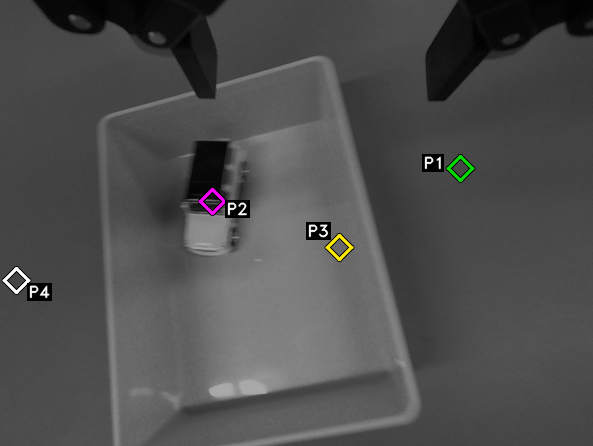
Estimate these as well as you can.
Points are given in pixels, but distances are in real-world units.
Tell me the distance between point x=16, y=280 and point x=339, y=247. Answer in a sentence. Point x=16, y=280 and point x=339, y=247 are 16.1 inches apart.
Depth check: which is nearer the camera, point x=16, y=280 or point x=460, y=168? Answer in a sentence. Comparing point x=16, y=280 with point x=460, y=168, the nearer to the camera is point x=460, y=168.
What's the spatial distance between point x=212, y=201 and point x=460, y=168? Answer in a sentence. Taking depth into account, point x=212, y=201 and point x=460, y=168 are 10.7 inches apart.
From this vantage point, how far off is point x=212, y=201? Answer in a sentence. Point x=212, y=201 is at a depth of 14.8 inches.
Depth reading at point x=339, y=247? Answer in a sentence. From the lens, point x=339, y=247 is about 15.3 inches away.
